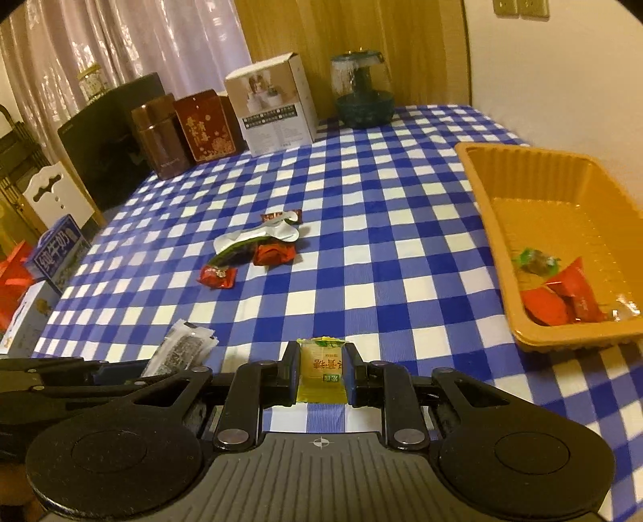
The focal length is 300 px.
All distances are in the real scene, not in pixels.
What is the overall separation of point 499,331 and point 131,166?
103.0 cm

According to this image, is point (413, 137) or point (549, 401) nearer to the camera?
point (549, 401)

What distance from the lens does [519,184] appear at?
0.999 ft

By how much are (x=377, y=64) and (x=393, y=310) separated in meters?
0.490

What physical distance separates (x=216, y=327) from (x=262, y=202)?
0.742 feet

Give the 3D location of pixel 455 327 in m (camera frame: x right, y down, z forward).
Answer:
(0.109, 0.040, 0.224)

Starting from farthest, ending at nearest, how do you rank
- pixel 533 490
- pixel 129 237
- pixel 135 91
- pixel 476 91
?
pixel 135 91 > pixel 476 91 > pixel 129 237 > pixel 533 490

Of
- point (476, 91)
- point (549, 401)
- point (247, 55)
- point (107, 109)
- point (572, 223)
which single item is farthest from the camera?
point (247, 55)

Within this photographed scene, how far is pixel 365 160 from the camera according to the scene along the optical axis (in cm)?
46.1

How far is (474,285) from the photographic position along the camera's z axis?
0.812 feet

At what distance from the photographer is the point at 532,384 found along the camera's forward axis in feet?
0.563

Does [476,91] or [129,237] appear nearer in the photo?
[129,237]

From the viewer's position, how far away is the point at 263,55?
0.531m

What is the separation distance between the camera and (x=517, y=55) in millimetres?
340

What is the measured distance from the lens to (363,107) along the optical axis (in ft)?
1.719

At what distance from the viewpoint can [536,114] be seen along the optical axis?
1.198ft

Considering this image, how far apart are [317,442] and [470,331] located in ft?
0.663

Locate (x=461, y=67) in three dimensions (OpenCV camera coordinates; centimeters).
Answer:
(33.9, -50.6, 53.3)

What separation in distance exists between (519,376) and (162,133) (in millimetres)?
739

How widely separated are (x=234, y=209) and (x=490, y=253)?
35.7cm

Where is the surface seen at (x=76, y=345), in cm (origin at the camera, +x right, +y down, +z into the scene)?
(-33.0, 9.2, 29.9)

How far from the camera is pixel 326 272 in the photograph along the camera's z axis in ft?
0.988

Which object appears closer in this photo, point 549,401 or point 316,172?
point 549,401
